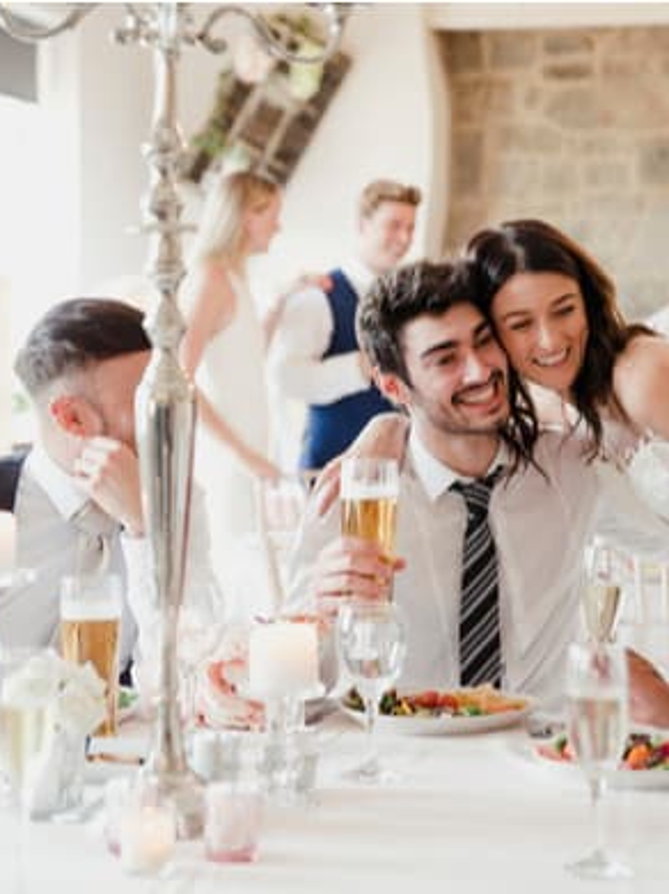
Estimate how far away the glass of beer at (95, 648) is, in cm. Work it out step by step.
Edge pixels: (98, 573), (98, 735)
True size ≈ 18.7 cm
Size in pixels = 735 - 573 = 162 px
Focal length ≈ 1790 px
Depth = focal length × true size / size in pixels = 1790 × 18.7 / 162 = 206.6 cm
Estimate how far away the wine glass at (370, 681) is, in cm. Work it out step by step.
Edge pixels: (370, 601), (370, 782)
True size ≈ 19.9 cm
Size in pixels = 782 - 601 = 181 px
Depth = focal length × true size / size in pixels = 1790 × 19.9 / 181 = 196.8 cm
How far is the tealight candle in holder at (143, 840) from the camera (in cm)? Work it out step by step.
Edge pixels: (147, 805), (147, 875)
True size ≈ 6.3 cm
Size in pixels = 875 - 805 = 70 px
Depth = focal length × true size / size in pixels = 1790 × 6.3 / 70 = 161.1 cm
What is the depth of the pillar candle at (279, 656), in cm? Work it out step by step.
Edge pixels: (282, 620), (282, 699)
True size ≈ 8.2 cm
Size in pixels = 699 - 620 = 79 px
Depth = focal length × true size / size in pixels = 1790 × 8.2 / 79 = 185.8 cm
